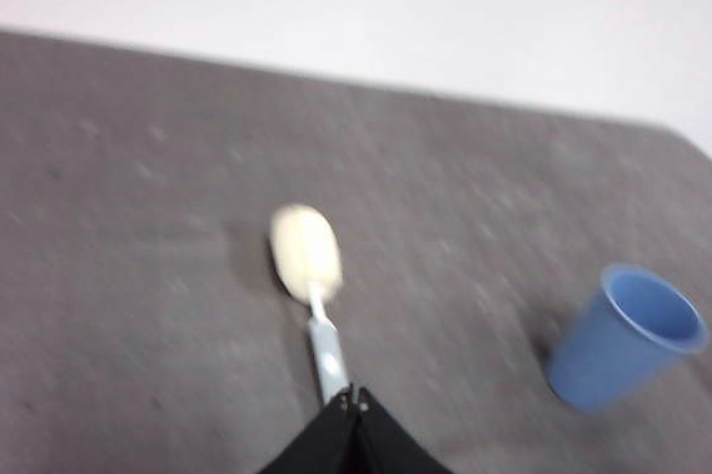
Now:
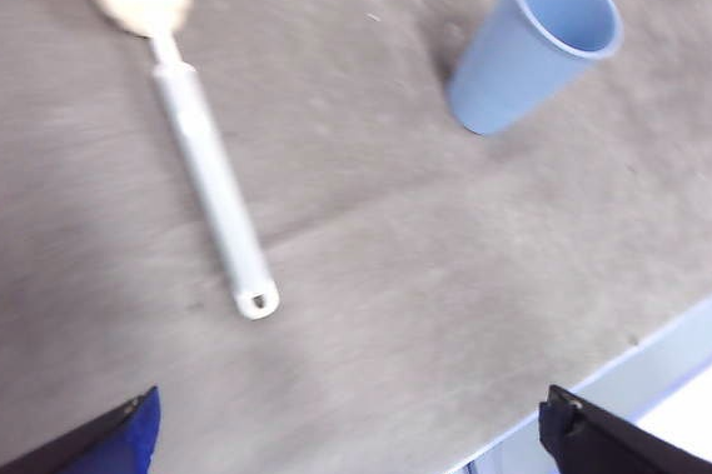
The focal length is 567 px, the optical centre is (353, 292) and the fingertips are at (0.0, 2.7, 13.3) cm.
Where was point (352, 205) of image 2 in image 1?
[454, 451]
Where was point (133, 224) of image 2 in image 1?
[269, 437]
